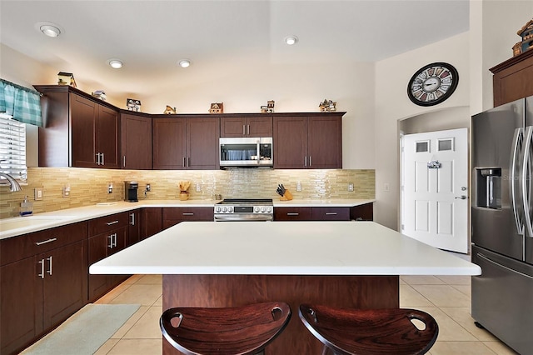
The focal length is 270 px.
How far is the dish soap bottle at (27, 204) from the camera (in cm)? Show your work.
Endpoints: (25, 195), (26, 216)
Real size ≈ 19.9 cm
Size in the image = √((26 − 25)² + (216 − 195)²) = 21 px
Distance = focal length × real size ÷ size in the image = 270 × 19.9 ÷ 21 = 255.9 cm
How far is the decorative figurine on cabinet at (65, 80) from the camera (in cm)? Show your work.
Endpoints: (57, 79), (76, 82)
Real size ≈ 20.2 cm
Size in the image = √((76 − 57)² + (82 − 79)²) = 19 px
Distance = focal length × real size ÷ size in the image = 270 × 20.2 ÷ 19 = 287.1 cm
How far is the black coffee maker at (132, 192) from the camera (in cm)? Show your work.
Endpoints: (131, 181), (131, 202)
Real size ≈ 31.9 cm
Size in the image = 202 − 181 = 21 px
Distance = focal length × real size ÷ size in the image = 270 × 31.9 ÷ 21 = 410.1 cm
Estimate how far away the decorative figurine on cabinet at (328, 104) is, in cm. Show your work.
Endpoints: (318, 105), (336, 105)
Real size ≈ 27.3 cm
Size in the image = 336 − 318 = 18 px
Distance = focal length × real size ÷ size in the image = 270 × 27.3 ÷ 18 = 409.5 cm
